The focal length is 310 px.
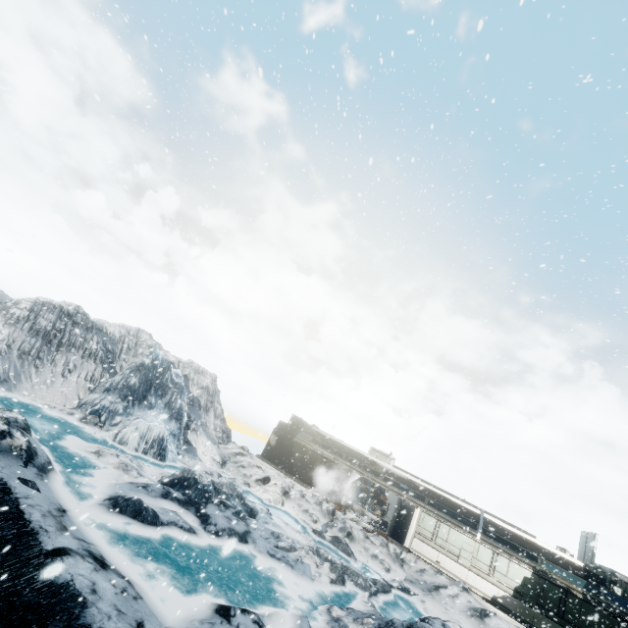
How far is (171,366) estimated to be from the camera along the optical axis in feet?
82.6

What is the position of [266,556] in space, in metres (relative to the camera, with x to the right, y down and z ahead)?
(-1.87, 9.56, 12.36)

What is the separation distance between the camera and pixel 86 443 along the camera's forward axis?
14328 millimetres

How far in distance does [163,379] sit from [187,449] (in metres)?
5.62

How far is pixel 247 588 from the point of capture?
10234 mm

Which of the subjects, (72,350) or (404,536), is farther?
(404,536)

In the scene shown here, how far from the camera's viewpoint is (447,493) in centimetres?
2836

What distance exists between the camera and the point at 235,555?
11.7 m

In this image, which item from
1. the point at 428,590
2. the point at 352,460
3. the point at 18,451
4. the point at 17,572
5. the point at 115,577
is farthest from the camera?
the point at 352,460

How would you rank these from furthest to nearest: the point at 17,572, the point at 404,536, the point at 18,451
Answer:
the point at 404,536
the point at 18,451
the point at 17,572

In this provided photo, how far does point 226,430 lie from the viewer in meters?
28.2

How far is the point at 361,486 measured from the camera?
1294 inches

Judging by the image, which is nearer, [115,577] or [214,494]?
[115,577]

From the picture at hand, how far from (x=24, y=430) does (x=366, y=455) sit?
2506 cm

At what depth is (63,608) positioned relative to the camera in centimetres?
548

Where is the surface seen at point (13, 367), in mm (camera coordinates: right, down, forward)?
(-15849, 2818, 16547)

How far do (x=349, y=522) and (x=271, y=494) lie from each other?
6.51 metres

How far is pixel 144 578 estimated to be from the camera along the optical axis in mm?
8086

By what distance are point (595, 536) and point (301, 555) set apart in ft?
78.4

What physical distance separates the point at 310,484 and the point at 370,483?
9033mm

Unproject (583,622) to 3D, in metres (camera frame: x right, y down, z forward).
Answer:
(15.16, 17.37, 17.67)

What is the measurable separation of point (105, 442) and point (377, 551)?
1699 centimetres

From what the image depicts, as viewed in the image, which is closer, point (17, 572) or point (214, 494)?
point (17, 572)
